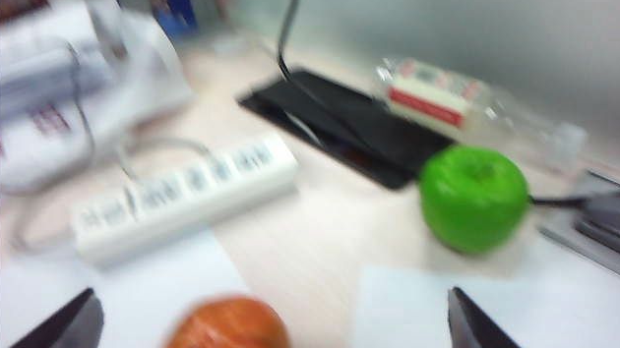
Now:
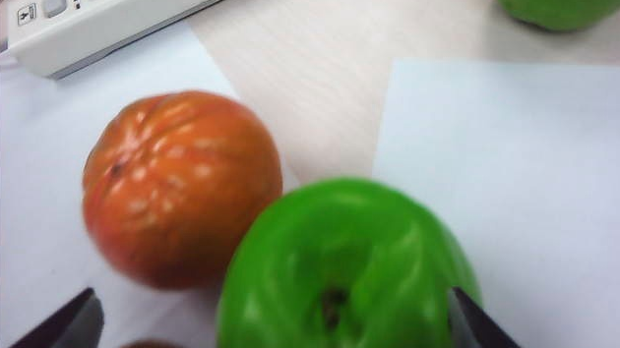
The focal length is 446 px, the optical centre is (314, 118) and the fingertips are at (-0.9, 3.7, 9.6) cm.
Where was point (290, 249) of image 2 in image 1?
out of view
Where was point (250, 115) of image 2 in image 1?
[275, 312]
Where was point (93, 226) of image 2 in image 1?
out of view
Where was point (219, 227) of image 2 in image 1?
out of view
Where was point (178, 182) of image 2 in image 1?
out of view
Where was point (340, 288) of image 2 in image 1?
out of view
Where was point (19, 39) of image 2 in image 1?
[85, 239]
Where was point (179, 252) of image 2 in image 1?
out of view
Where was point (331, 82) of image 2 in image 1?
[319, 281]
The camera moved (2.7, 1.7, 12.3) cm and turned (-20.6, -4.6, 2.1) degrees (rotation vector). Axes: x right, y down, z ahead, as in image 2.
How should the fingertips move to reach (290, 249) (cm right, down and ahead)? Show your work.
In image 1: out of view, so can't triangulate
Estimated depth ≈ 13.0 cm
Right of the camera = (x - centre x) · depth / focal length = (290 - 314) · 13.0 / 446 = -0.7 cm
Down from the camera = (y - centre y) · depth / focal length = (249 - 118) · 13.0 / 446 = 3.8 cm
From the fingertips = (right, down, depth) - fingertips = (-0.7, 3.8, 13.0) - (-0.9, 3.7, 9.6) = (0.2, 0.1, 3.4) cm
Between the fingers? no
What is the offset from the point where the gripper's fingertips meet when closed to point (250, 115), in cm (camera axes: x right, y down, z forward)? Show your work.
In image 1: (275, 312)
Lens distortion: small
With the camera's turn undone = (275, 312) rotated by (20.6, 4.6, -2.1) degrees = (317, 141)
Disparity in x = 317 - 250 = 67 px
Pixels from centre = 317 - 314 = 3 px
Depth = (focal length · move right - pixels from centre · move ahead) / disparity = (446 · 2.7 - 3 · 12.3) / 67 = (1204.2 - 36.9) / 67 = 1167.3 / 67 = 17.4 cm
Right of the camera = (x - centre x) · depth / focal length = (250 - 314) · 17.4 / 446 = -2.5 cm
Down from the camera = (y - centre y) · depth / focal length = (115 - 118) · 17.4 / 446 = -0.1 cm
From the fingertips = (right, down, depth) - fingertips = (-2.5, -0.1, 17.4) - (-0.9, 3.7, 9.6) = (-1.6, -3.8, 7.8) cm
Between the fingers? no
